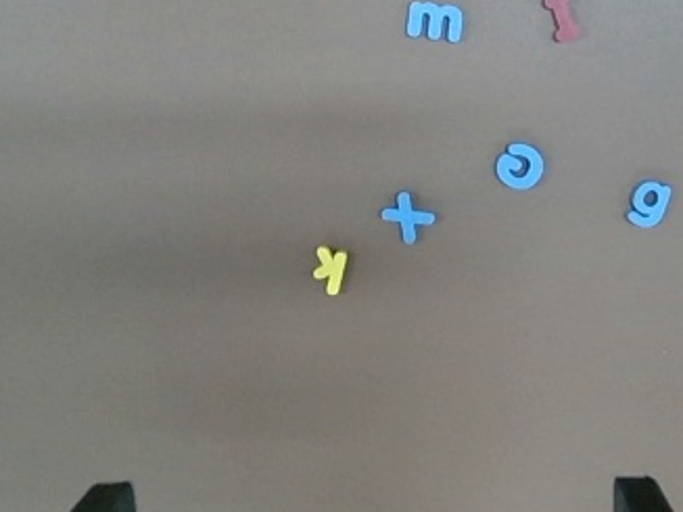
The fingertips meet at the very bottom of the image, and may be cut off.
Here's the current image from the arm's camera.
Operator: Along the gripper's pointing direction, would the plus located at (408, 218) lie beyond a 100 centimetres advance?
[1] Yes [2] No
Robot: 2
